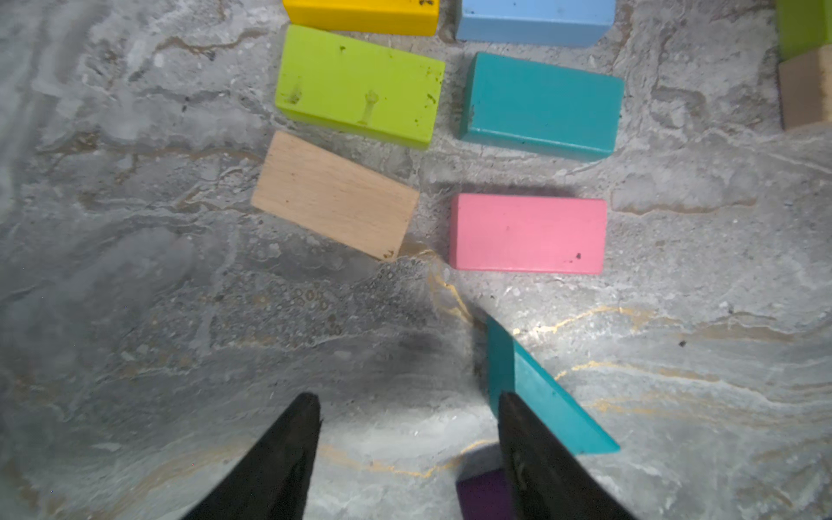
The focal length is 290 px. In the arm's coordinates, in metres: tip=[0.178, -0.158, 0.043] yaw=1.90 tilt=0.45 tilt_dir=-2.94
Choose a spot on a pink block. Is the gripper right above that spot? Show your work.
Pink block: at (509, 232)
Where the gripper would land: (405, 363)
Gap right in the picture ≈ 0.041 m
Gap up in the picture ≈ 0.055 m
Picture right, in the arm's axes = (cos(yaw), sin(yaw)) = (cos(1.90), sin(1.90)) = (-0.323, 0.946)
Picture up, in the arm's axes = (-sin(yaw), cos(yaw)) = (-0.946, -0.323)
Move = gap right · picture right + gap up · picture up = 0.041 · (-0.323, 0.946) + 0.055 · (-0.946, -0.323) = (-0.065, 0.021) m
Goal = tip + move = (0.178, -0.158) + (-0.065, 0.021) = (0.113, -0.137) m
Distance to move = √((-0.065)² + 0.021²) = 0.068 m
Lined up (within 0.02 m)? 0.068 ≥ 0.02, so no
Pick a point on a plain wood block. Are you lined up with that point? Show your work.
Plain wood block: at (322, 192)
Where the gripper would land: (405, 363)
Gap right in the picture ≈ -0.032 m
Gap up in the picture ≈ 0.069 m
Picture right, in the arm's axes = (cos(yaw), sin(yaw)) = (cos(1.90), sin(1.90)) = (-0.323, 0.946)
Picture up, in the arm's axes = (-sin(yaw), cos(yaw)) = (-0.946, -0.323)
Move = gap right · picture right + gap up · picture up = -0.032 · (-0.323, 0.946) + 0.069 · (-0.946, -0.323) = (-0.055, -0.053) m
Goal = tip + move = (0.178, -0.158) + (-0.055, -0.053) = (0.123, -0.211) m
Distance to move = √((-0.055)² + (-0.053)²) = 0.076 m
Lined up (within 0.02 m)? 0.076 ≥ 0.02, so no
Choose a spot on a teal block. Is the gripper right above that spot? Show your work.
Teal block: at (535, 107)
Where the gripper would land: (405, 363)
Gap right in the picture ≈ 0.050 m
Gap up in the picture ≈ 0.100 m
Picture right, in the arm's axes = (cos(yaw), sin(yaw)) = (cos(1.90), sin(1.90)) = (-0.323, 0.946)
Picture up, in the arm's axes = (-sin(yaw), cos(yaw)) = (-0.946, -0.323)
Move = gap right · picture right + gap up · picture up = 0.050 · (-0.323, 0.946) + 0.100 · (-0.946, -0.323) = (-0.111, 0.015) m
Goal = tip + move = (0.178, -0.158) + (-0.111, 0.015) = (0.067, -0.143) m
Distance to move = √((-0.111)² + 0.015²) = 0.112 m
Lined up (within 0.02 m)? 0.112 ≥ 0.02, so no
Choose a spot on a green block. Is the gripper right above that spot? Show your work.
Green block: at (359, 87)
Where the gripper would land: (405, 363)
Gap right in the picture ≈ -0.018 m
Gap up in the picture ≈ 0.106 m
Picture right, in the arm's axes = (cos(yaw), sin(yaw)) = (cos(1.90), sin(1.90)) = (-0.323, 0.946)
Picture up, in the arm's axes = (-sin(yaw), cos(yaw)) = (-0.946, -0.323)
Move = gap right · picture right + gap up · picture up = -0.018 · (-0.323, 0.946) + 0.106 · (-0.946, -0.323) = (-0.094, -0.051) m
Goal = tip + move = (0.178, -0.158) + (-0.094, -0.051) = (0.084, -0.209) m
Distance to move = √((-0.094)² + (-0.051)²) = 0.107 m
Lined up (within 0.02 m)? 0.107 ≥ 0.02, so no
